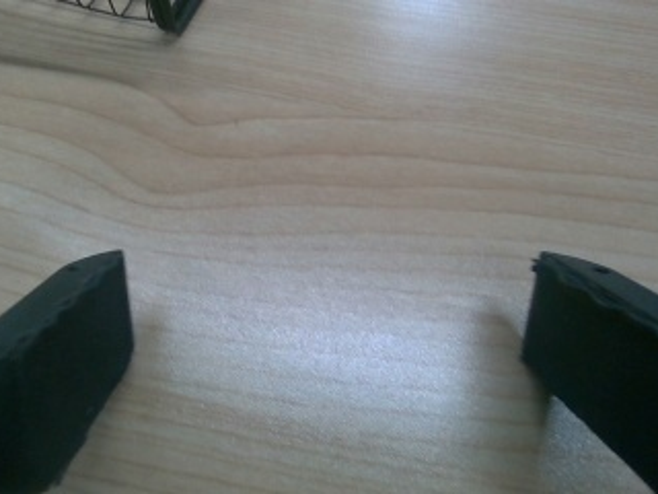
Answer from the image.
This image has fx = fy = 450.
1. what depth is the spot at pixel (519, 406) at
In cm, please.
9.9
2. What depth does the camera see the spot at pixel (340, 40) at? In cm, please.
14.8
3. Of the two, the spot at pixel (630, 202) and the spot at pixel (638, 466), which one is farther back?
spot at pixel (630, 202)
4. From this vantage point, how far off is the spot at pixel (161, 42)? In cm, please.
14.2
